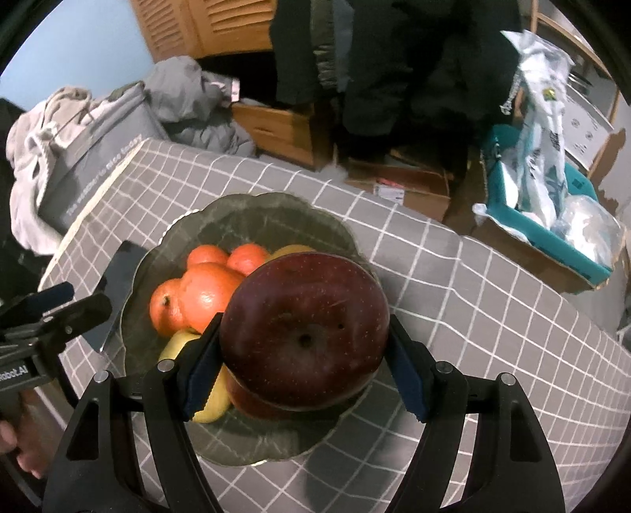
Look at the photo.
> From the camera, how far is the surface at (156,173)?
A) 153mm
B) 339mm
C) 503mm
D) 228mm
B)
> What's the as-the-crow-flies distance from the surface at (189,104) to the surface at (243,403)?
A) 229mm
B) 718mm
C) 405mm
B)
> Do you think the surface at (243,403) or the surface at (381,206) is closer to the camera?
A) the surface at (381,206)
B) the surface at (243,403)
B)
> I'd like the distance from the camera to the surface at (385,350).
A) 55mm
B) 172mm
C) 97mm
C)
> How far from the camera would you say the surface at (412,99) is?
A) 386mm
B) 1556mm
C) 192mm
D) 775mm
A)
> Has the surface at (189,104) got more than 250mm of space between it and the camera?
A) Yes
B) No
A)
